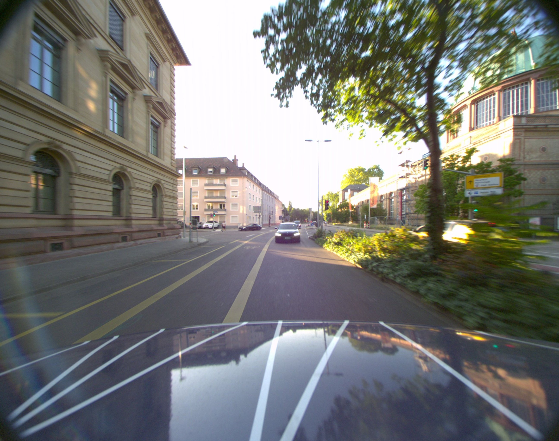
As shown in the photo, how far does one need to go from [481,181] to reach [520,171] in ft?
20.7

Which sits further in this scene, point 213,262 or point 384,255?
point 213,262

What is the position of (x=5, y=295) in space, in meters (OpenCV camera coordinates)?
(-6.43, 1.70, 4.58)

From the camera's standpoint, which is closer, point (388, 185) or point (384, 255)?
point (384, 255)

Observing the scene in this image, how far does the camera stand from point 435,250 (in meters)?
4.20

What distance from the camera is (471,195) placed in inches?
602

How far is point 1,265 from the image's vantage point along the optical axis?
6046 mm

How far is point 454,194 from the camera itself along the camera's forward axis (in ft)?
62.4

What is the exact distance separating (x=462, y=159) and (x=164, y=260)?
30.7 meters

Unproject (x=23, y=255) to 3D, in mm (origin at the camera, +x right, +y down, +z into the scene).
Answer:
(-8558, 1077, 6530)

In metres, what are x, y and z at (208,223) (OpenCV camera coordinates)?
(-13.99, 0.17, 37.78)

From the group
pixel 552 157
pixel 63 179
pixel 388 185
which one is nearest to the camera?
pixel 63 179

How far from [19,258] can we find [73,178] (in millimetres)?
3642

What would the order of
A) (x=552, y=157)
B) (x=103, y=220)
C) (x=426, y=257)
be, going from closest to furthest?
(x=426, y=257) → (x=103, y=220) → (x=552, y=157)

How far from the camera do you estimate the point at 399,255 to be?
17.8 ft

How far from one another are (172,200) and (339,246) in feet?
46.9

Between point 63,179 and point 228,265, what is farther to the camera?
point 63,179

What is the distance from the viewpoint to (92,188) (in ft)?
30.4

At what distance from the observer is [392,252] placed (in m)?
5.81

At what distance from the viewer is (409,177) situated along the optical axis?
31.9 meters

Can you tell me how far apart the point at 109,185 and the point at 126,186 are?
5.06ft

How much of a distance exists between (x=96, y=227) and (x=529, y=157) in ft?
106

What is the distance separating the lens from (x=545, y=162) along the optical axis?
1715 centimetres
